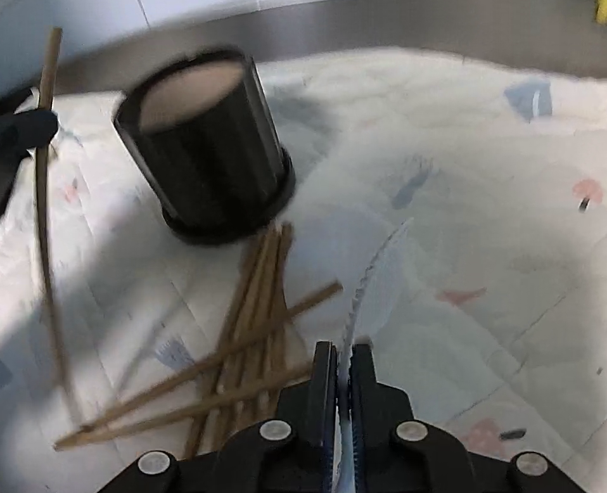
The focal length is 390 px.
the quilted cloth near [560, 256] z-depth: 22cm
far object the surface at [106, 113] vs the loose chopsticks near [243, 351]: the surface at [106, 113]
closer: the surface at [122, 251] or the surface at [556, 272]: the surface at [556, 272]
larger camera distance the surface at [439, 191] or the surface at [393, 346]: the surface at [439, 191]
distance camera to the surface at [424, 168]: 29cm
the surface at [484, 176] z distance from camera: 27cm
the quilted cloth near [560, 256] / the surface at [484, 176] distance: 9cm
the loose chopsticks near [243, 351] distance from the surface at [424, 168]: 19cm
